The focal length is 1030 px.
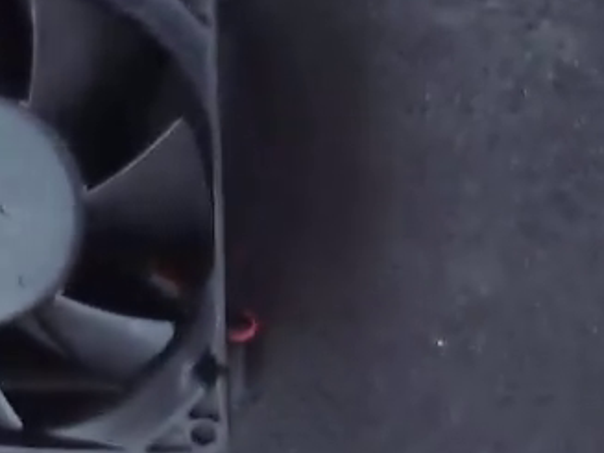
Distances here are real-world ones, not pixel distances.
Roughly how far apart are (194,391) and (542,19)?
0.325 feet

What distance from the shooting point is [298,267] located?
20.7 cm

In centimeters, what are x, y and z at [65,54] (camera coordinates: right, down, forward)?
(-4.2, -3.0, 17.3)

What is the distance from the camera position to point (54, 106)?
0.174 metres

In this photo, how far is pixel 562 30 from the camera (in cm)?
19.7

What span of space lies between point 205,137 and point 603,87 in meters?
0.082

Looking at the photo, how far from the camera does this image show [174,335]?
0.590 feet

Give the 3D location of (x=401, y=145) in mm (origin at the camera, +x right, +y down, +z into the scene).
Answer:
(20, -16, 202)

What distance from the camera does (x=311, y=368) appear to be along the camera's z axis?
0.211 metres

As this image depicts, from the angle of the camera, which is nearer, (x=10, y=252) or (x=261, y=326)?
(x=10, y=252)

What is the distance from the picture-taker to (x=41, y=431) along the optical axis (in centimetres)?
18.2

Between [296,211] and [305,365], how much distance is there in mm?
32

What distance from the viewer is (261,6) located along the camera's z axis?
0.198 meters

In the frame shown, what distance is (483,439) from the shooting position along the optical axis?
0.212 metres

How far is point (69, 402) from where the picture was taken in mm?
186

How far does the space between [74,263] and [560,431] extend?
10.9 centimetres

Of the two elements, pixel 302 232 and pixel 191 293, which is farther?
pixel 302 232

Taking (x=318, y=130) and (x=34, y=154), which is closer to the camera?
(x=34, y=154)

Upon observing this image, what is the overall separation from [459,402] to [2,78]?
4.48 inches

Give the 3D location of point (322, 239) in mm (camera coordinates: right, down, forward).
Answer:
(4, 3, 206)

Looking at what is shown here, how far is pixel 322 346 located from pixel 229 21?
69 millimetres
